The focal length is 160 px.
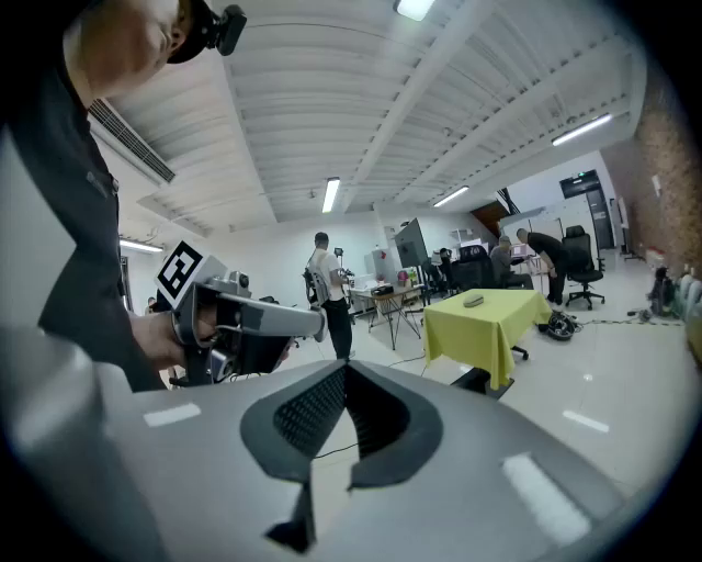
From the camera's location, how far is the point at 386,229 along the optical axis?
14.028 feet

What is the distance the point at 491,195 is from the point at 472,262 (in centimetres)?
472.1

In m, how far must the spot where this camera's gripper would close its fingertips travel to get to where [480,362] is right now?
1.071

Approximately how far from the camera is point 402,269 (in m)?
4.197

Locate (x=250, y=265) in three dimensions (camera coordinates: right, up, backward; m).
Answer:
(-2.319, 0.289, -3.509)

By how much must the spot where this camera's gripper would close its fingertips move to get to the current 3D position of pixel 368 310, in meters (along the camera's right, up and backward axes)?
(0.460, -0.781, -4.052)

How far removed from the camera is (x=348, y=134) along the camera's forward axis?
1.792 metres

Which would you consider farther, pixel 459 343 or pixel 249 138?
pixel 249 138

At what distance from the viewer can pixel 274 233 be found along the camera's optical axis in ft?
12.114

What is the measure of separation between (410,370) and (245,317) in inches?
71.75

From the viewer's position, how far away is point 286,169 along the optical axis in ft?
7.282

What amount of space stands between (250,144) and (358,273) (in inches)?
132.61

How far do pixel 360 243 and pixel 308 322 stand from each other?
13.689 feet

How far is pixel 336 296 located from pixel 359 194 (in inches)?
117.98

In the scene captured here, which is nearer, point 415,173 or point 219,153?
point 219,153

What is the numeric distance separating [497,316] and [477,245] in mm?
1176

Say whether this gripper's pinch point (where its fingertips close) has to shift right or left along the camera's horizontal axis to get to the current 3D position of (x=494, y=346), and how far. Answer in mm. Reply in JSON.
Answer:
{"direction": "right", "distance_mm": 708}

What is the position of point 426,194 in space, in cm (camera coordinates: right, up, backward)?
(222.2, 242.2, -430.5)

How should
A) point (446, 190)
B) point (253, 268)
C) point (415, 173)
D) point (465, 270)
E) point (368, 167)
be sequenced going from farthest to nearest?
1. point (446, 190)
2. point (253, 268)
3. point (415, 173)
4. point (368, 167)
5. point (465, 270)

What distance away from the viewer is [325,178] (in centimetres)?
275.0

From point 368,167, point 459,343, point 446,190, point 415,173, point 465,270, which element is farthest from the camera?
point 446,190

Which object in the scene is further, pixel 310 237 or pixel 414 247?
pixel 310 237

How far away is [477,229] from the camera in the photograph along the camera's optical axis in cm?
517.8

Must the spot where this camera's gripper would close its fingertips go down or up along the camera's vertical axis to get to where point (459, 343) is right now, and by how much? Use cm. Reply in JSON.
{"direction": "down", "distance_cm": 35.8}

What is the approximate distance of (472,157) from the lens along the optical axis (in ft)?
8.190

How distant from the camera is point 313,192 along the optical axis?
2.571 metres

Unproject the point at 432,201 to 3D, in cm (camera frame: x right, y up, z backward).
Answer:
(267.5, 247.0, -477.0)
